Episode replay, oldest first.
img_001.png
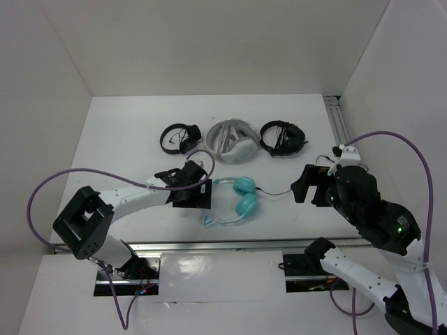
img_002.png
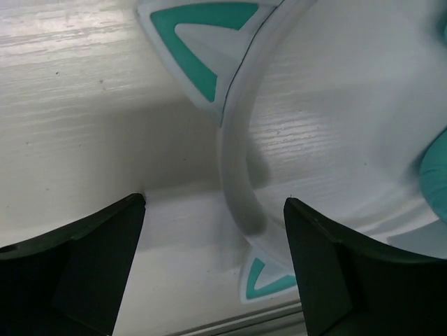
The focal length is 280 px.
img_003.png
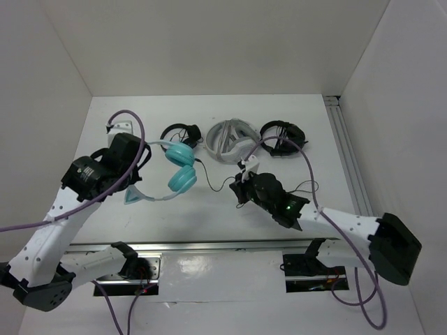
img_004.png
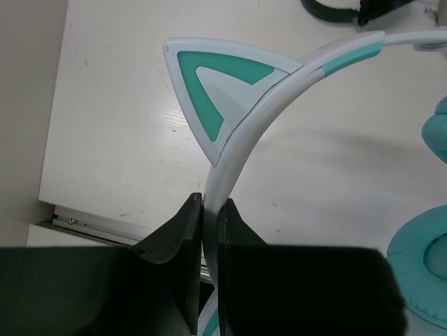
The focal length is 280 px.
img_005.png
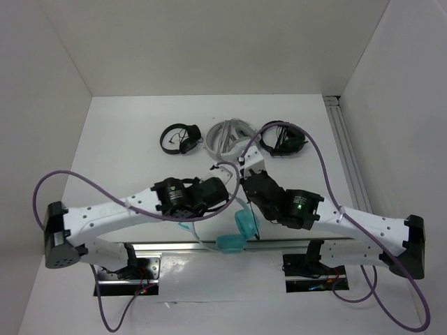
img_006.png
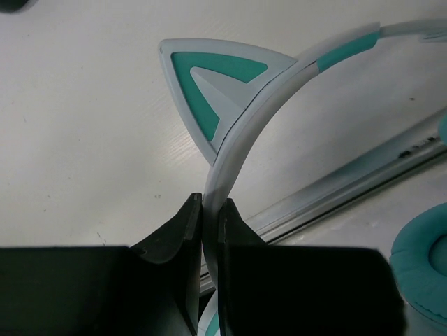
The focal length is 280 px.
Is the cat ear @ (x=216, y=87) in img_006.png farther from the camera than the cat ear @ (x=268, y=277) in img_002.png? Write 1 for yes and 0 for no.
0

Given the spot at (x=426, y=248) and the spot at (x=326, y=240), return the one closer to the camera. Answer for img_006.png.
The spot at (x=426, y=248)

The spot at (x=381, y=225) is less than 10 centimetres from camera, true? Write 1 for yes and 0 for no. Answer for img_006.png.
0

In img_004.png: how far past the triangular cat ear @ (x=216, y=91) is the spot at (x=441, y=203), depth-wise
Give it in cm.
27.0 centimetres

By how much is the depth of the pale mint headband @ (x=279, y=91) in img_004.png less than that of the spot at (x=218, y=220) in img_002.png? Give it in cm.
6.0 centimetres

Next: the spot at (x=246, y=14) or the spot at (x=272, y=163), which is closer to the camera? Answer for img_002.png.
The spot at (x=246, y=14)

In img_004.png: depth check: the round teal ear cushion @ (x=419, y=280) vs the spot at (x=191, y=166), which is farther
The spot at (x=191, y=166)

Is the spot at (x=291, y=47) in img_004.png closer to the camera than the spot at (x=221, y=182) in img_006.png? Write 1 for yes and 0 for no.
0

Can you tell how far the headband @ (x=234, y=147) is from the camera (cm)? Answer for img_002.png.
14.8 centimetres

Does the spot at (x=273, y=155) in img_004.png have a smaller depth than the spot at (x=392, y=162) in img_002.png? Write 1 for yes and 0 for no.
0

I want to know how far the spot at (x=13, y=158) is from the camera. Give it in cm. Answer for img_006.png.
39.0 centimetres

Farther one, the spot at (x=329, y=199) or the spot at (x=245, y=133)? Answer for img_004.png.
The spot at (x=329, y=199)

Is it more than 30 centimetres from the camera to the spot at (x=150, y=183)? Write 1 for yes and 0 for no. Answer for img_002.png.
0

